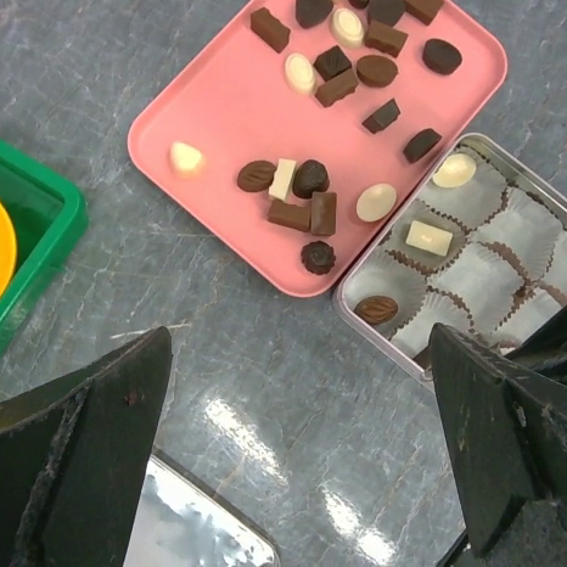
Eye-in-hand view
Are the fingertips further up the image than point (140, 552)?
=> Yes.
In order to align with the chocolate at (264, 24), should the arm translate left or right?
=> Left.
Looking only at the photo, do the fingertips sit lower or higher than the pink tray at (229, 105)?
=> Lower.
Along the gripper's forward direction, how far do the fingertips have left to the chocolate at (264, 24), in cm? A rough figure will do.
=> 35 centimeters.
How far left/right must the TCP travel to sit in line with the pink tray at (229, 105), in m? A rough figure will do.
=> Left by 0.06 meters.
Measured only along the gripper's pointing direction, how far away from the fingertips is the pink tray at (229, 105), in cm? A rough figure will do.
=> 31 centimeters.
